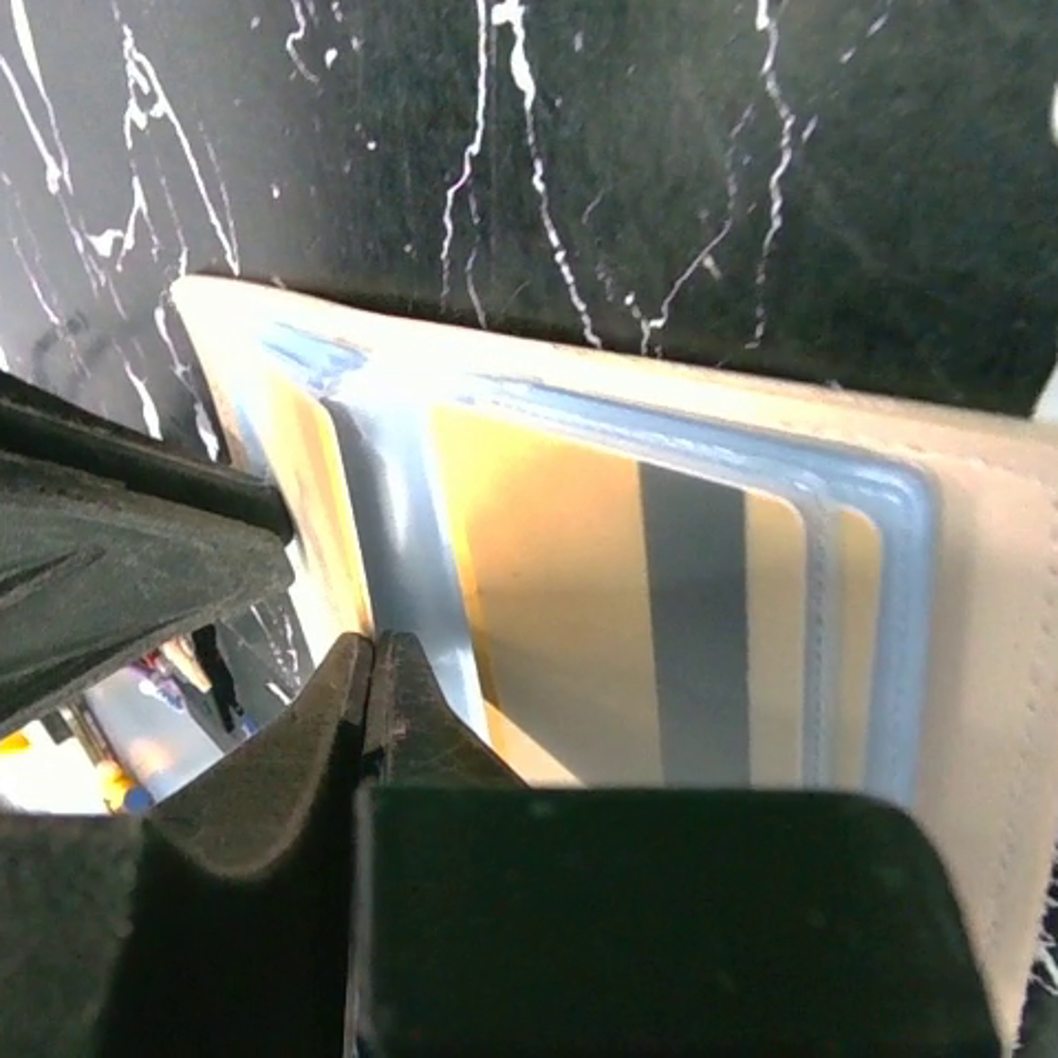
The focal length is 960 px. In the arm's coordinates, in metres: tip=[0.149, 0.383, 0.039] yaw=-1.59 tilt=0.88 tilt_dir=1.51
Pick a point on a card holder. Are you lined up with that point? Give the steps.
Card holder: at (1030, 640)
Going straight down, the gripper lands at: (457, 594)
Error right in the picture ~ 0.068 m
Error up in the picture ~ 0.054 m (as if seen from straight overhead; perspective puts the point's pixel below the landing spot)
Picture right, in the arm's axes = (cos(yaw), sin(yaw)) = (cos(-1.59), sin(-1.59)) = (-0.019, -1.000)
Picture up, in the arm's axes = (-sin(yaw), cos(yaw)) = (1.000, -0.019)
Move = error right * picture right + error up * picture up = 0.068 * (-0.019, -1.000) + 0.054 * (1.000, -0.019) = (0.053, -0.069) m
Goal = tip + move = (0.149, 0.383) + (0.053, -0.069) = (0.202, 0.314) m
Distance to move = sqrt(0.053**2 + (-0.069)**2) = 0.087 m
Lined up (within 0.02 m)? 0.087 >= 0.02, so no
